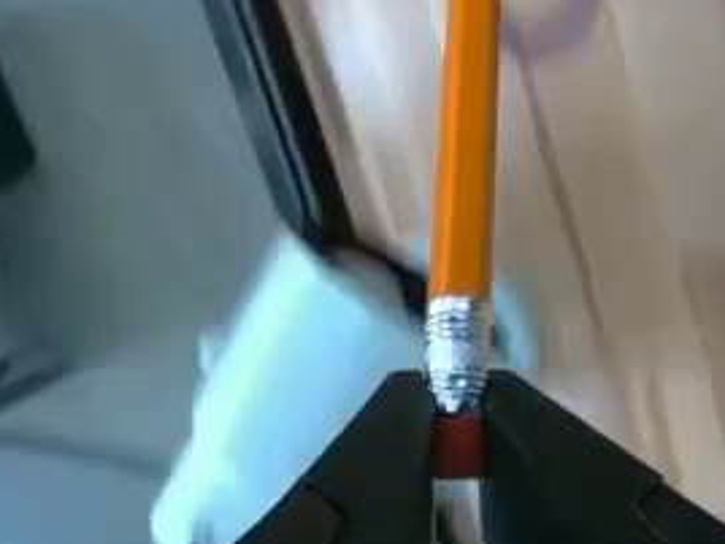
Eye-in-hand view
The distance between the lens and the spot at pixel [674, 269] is 0.36 m.
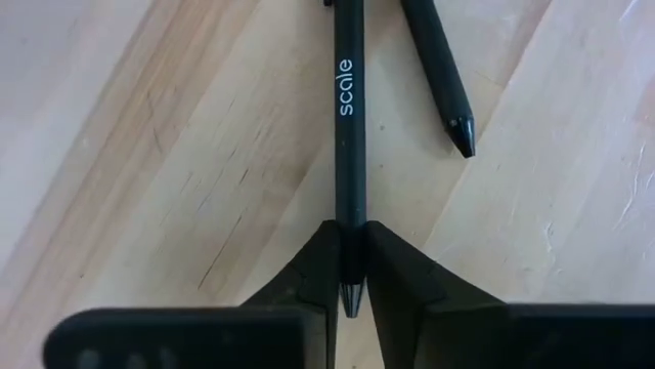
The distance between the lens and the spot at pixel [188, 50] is 0.11 m.
